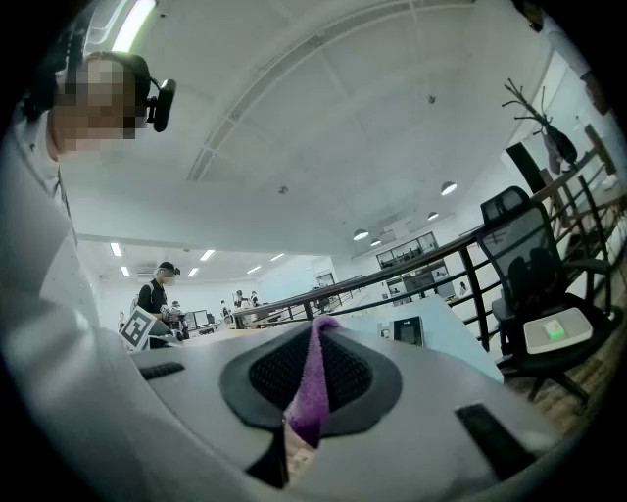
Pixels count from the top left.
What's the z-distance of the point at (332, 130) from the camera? About 94 in.
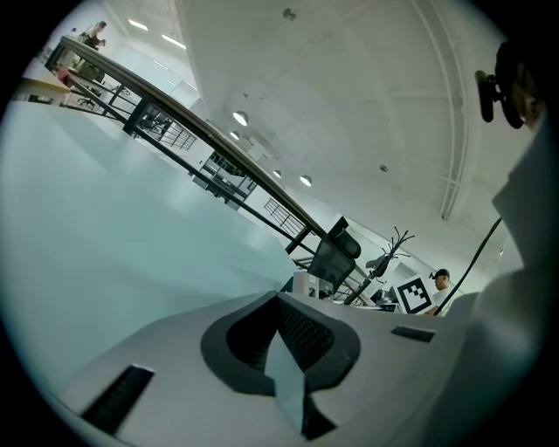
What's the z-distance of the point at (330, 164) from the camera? About 160 in.
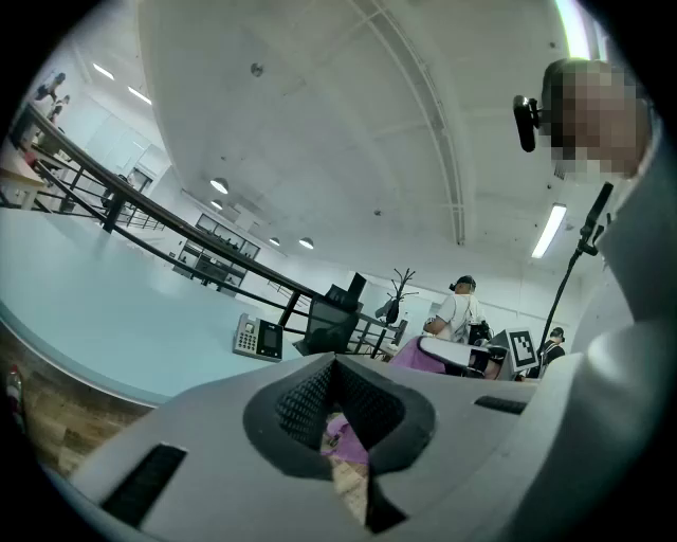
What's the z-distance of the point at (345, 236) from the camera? About 204 in.
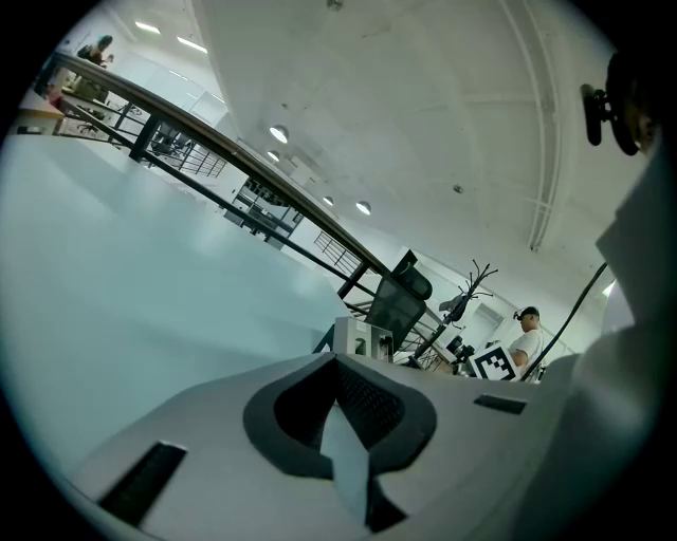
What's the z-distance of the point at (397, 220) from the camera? About 184 in.
